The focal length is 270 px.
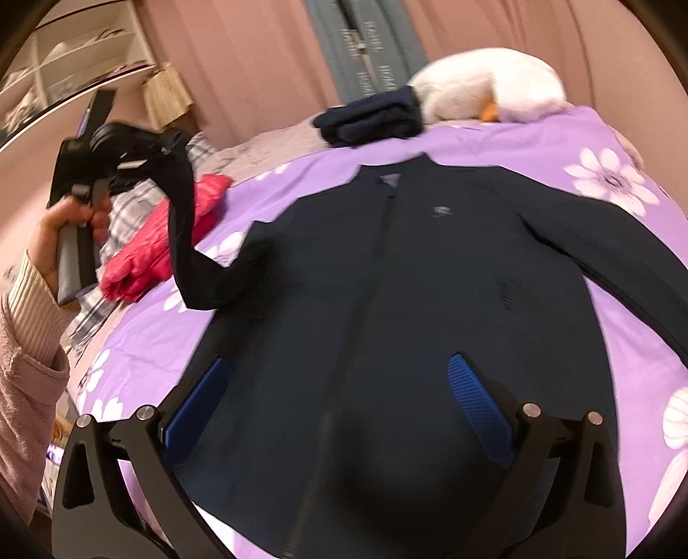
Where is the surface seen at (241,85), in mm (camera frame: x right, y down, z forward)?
(-568, -1112, 1127)

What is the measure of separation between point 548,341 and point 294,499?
261mm

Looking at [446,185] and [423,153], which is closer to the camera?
[446,185]

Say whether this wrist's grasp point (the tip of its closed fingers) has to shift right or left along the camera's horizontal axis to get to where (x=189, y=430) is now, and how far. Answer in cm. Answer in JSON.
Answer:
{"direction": "left", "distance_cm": 5.3}

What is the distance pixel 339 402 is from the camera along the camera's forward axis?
0.718 feet

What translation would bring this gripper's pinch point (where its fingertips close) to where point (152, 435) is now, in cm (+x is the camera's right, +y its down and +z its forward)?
(-5.8, 1.1, -7.6)

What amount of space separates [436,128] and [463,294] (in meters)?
0.518

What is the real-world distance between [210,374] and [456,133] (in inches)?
26.43

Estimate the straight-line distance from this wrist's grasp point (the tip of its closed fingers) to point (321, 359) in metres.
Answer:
0.144

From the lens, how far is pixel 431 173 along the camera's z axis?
1.587ft

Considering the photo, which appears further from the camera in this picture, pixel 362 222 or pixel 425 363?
pixel 362 222

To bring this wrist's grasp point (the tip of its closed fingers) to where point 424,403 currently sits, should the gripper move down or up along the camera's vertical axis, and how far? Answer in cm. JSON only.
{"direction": "down", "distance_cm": 6.5}

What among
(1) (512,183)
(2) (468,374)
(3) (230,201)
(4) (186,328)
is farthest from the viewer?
(3) (230,201)

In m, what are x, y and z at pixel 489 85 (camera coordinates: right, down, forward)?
(0.378, -0.496, 0.455)

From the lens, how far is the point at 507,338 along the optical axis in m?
0.202

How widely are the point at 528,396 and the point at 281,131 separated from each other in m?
1.448

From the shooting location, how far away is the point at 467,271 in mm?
279

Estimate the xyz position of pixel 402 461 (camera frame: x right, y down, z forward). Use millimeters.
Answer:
(47, 138, 162)

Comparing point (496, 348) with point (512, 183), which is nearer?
point (496, 348)

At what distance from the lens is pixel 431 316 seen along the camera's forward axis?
0.838 ft

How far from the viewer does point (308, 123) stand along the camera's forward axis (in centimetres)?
108.0

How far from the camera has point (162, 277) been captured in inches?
24.42

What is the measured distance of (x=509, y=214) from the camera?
31.2 centimetres

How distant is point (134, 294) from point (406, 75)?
143.8 centimetres

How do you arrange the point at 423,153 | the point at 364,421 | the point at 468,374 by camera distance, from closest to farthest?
the point at 468,374, the point at 364,421, the point at 423,153

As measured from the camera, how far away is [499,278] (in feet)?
0.828

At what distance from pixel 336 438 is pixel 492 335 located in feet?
0.549
